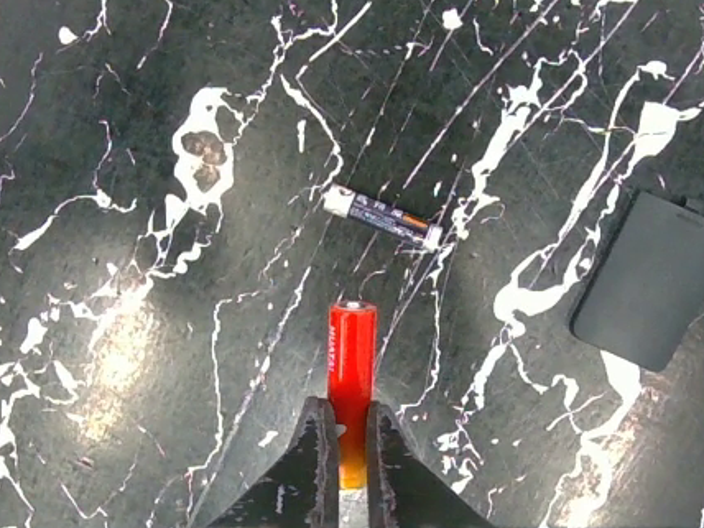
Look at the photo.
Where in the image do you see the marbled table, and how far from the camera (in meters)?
(x=84, y=349), 0.25 m

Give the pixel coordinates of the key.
Can't see any key

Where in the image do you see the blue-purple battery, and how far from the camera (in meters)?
(x=384, y=216), 0.23 m

